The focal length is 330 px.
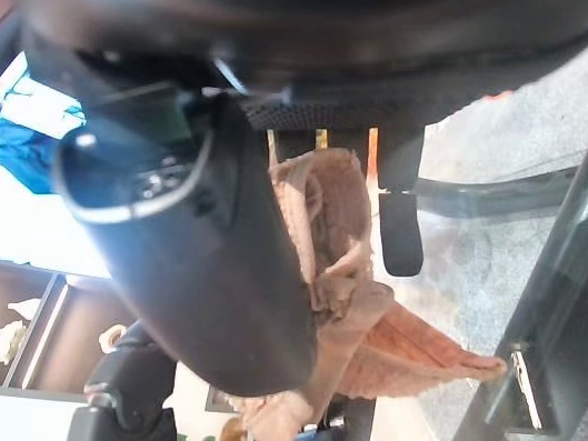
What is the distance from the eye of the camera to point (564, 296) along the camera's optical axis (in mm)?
222

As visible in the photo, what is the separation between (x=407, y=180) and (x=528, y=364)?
0.219 metres

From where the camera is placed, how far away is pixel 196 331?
0.070 metres

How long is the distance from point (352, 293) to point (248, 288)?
0.153 feet

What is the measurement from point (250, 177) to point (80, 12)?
1.29 inches

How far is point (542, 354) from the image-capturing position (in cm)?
23.3

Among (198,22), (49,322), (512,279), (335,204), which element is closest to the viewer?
(198,22)

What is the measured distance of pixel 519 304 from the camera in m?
0.245

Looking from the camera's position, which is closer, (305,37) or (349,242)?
(305,37)

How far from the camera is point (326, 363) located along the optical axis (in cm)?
11.2

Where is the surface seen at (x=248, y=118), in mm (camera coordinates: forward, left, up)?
(70, 9, 21)

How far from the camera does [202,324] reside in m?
0.069

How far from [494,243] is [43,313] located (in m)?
1.564

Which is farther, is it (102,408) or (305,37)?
(102,408)

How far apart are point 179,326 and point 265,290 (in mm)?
18

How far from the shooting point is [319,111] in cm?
6.8

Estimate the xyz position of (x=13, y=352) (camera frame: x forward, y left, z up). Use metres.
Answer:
(1.286, 1.022, -0.485)

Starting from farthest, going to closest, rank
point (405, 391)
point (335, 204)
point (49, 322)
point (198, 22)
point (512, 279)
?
point (49, 322)
point (512, 279)
point (405, 391)
point (335, 204)
point (198, 22)

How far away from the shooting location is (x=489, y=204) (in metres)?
0.641

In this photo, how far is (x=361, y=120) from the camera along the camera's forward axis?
7.4 cm

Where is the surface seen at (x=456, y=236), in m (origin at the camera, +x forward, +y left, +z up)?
(0.755, -0.378, -0.036)

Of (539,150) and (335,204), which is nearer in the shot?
(335,204)

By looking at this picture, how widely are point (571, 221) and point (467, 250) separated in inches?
21.28
